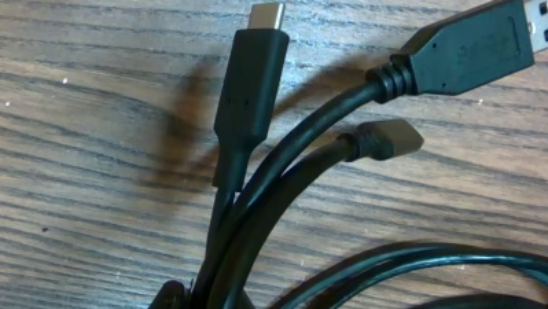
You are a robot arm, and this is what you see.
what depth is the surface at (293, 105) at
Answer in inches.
Looks like 5.8 inches.
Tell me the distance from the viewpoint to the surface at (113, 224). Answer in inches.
Approximately 5.5 inches.
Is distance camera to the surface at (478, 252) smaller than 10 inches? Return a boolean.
true
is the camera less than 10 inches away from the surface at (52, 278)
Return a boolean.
true
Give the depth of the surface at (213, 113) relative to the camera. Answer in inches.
5.6 inches from the camera.
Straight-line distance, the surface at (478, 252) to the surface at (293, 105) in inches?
Looks like 3.1 inches.
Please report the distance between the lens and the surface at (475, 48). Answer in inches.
Its depth is about 5.0 inches.
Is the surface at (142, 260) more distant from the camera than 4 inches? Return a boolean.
true
